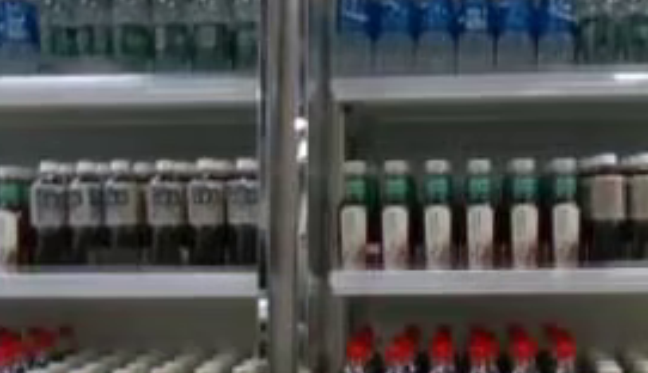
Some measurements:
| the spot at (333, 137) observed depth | 140.9 cm |
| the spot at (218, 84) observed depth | 143.3 cm |
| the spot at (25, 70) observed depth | 156.1 cm |
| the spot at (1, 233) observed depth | 146.8 cm |
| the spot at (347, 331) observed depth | 148.1 cm |
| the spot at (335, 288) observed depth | 132.4 cm |
